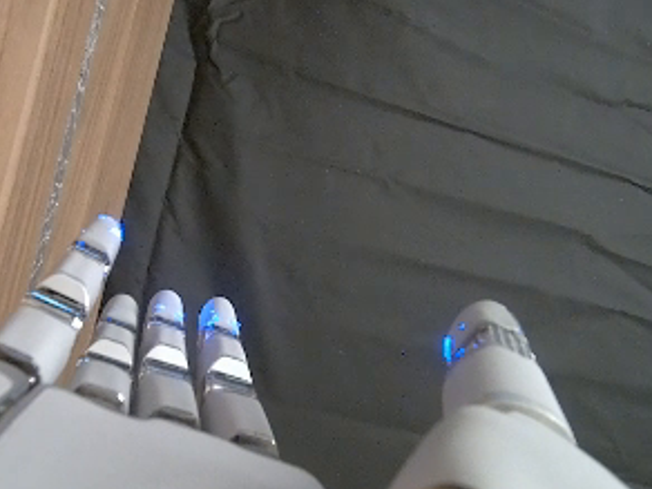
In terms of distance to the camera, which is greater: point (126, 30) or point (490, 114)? point (490, 114)
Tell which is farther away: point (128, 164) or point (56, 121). point (128, 164)
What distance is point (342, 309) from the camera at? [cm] 64.9
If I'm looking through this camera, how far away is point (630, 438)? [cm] 74.1
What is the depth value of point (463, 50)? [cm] 73.1
